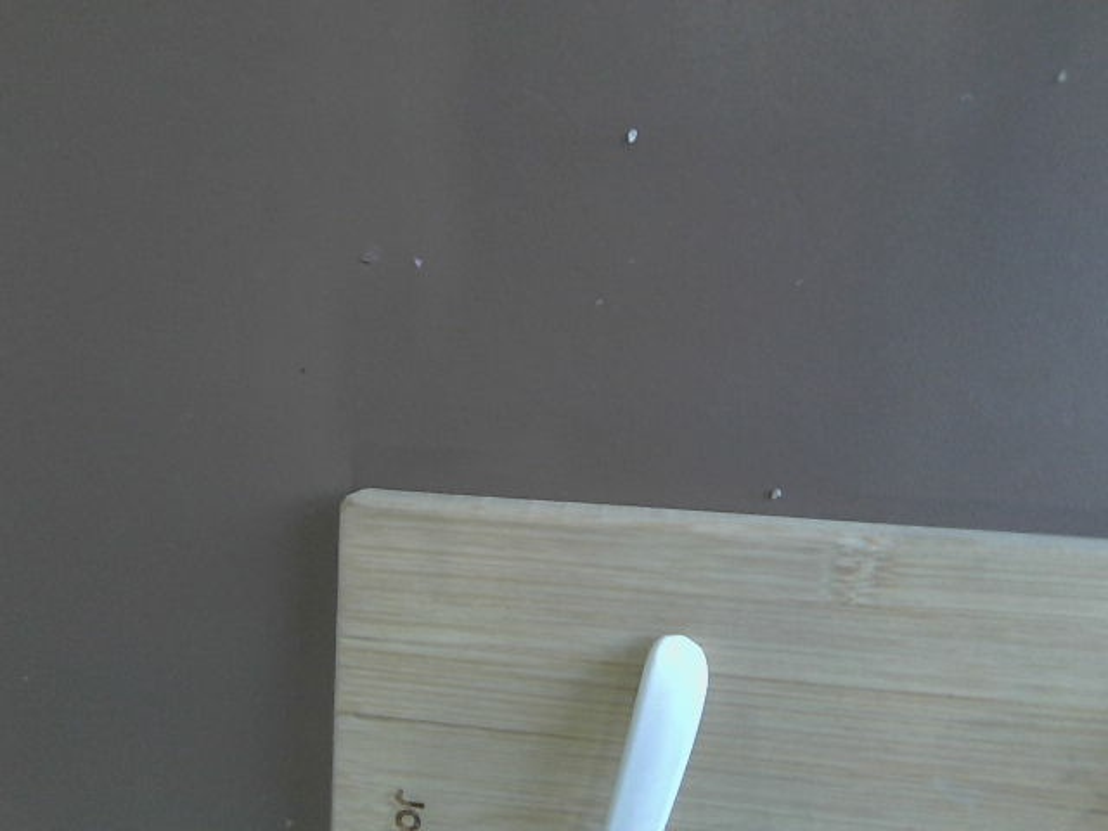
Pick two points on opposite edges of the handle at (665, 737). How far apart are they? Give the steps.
True span ≈ 1.6 cm
Opposite edges: (629, 729), (691, 744)
Span in pixels = sqrt((691 - 629)^2 + (744 - 729)^2) = 64 px
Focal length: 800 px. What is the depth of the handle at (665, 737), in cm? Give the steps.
Distance = focal length * true span / span in pixels = 800 * 1.6 / 64 = 20.0 cm
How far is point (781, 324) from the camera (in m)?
0.227
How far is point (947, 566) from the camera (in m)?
0.210
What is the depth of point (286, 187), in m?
0.245
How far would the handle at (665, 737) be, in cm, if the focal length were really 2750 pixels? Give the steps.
Distance = focal length * true span / span in pixels = 2750 * 1.6 / 64 = 68.8 cm
